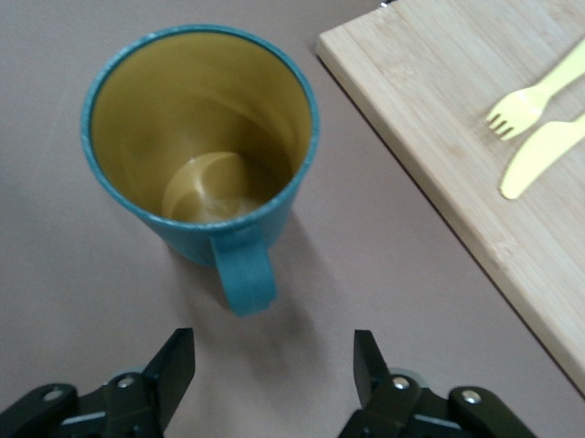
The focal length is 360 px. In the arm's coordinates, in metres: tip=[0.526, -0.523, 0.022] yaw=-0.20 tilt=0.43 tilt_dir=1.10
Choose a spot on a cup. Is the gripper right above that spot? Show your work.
Cup: pixel (199, 118)
Spot straight below the gripper: (270, 354)
Error right in the picture ≈ -0.039 m
Error up in the picture ≈ 0.119 m
Picture right, in the arm's axes = (cos(yaw), sin(yaw)) = (cos(-0.20), sin(-0.20)) = (0.980, -0.199)
Picture up, in the arm's axes = (-sin(yaw), cos(yaw)) = (0.199, 0.980)
Move = error right × picture right + error up × picture up = -0.039 × (0.980, -0.199) + 0.119 × (0.199, 0.980) = (-0.015, 0.124) m
Target = tip + move = (0.526, -0.523) + (-0.015, 0.124) = (0.511, -0.399) m
Distance to move = √((-0.015)² + 0.124²) = 0.125 m
Lined up (within 0.02 m)? 0.125 ≥ 0.02, so no
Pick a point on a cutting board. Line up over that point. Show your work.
Cutting board: pixel (423, 66)
Spot straight below the gripper: (270, 354)
Error right in the picture ≈ 0.105 m
Error up in the picture ≈ 0.188 m
Picture right, in the arm's axes = (cos(yaw), sin(yaw)) = (cos(-0.20), sin(-0.20)) = (0.980, -0.199)
Picture up, in the arm's axes = (-sin(yaw), cos(yaw)) = (0.199, 0.980)
Move = error right × picture right + error up × picture up = 0.105 × (0.980, -0.199) + 0.188 × (0.199, 0.980) = (0.140, 0.163) m
Target = tip + move = (0.526, -0.523) + (0.140, 0.163) = (0.666, -0.360) m
Distance to move = √(0.140² + 0.163²) = 0.215 m
Lined up before the move (within 0.02 m)? 0.215 ≥ 0.02, so no
